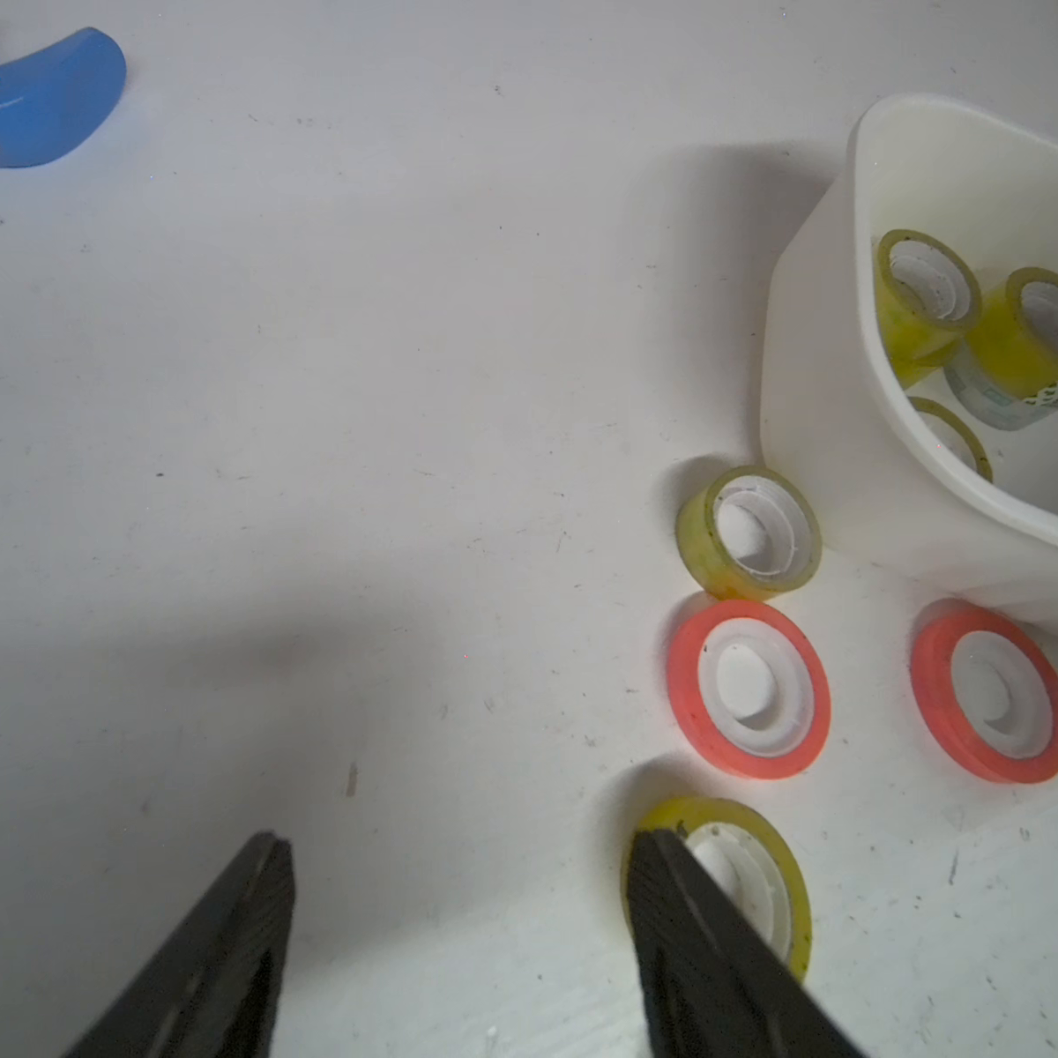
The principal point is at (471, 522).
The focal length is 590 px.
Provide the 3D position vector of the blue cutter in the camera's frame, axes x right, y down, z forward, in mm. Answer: (-148, -122, 192)
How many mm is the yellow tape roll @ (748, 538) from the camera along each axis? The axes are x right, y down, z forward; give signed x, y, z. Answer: (100, 7, 209)
